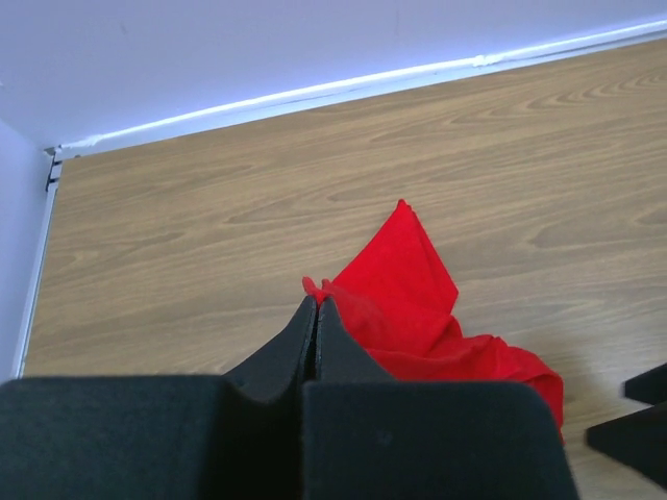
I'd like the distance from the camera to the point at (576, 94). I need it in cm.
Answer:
47.9 cm
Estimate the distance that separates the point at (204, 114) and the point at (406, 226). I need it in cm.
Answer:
32.6 cm
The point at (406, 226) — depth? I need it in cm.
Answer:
42.2 cm
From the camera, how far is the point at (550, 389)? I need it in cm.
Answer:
32.3 cm
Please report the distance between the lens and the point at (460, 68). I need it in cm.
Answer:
52.3 cm
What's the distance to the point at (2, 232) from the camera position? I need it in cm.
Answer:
49.6 cm
